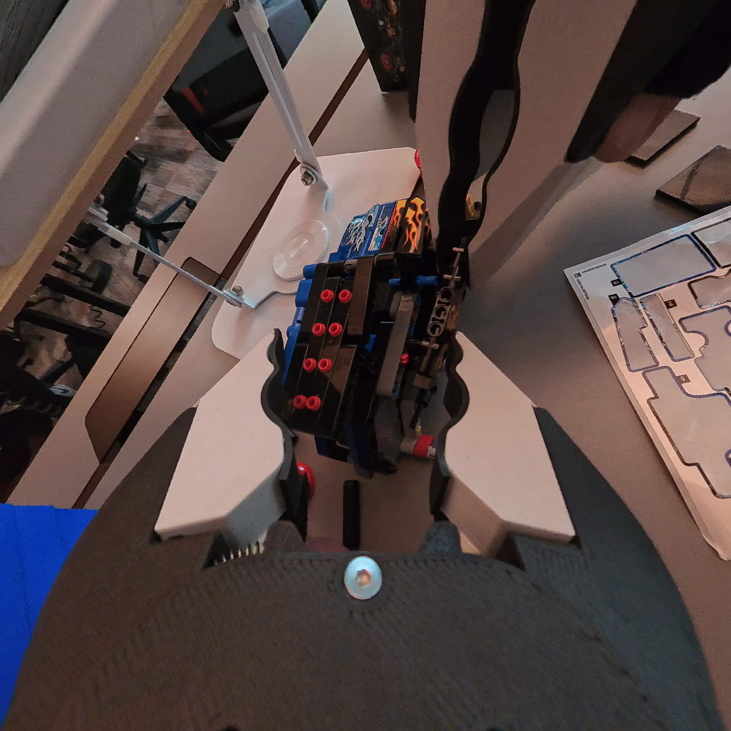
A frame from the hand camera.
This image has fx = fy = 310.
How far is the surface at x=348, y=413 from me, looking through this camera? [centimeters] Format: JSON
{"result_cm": 13.3}
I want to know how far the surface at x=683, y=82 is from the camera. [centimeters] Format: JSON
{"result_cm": 8.1}
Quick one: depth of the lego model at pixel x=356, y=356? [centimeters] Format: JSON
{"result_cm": 12.4}
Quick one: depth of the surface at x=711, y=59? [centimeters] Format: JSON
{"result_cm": 7.7}
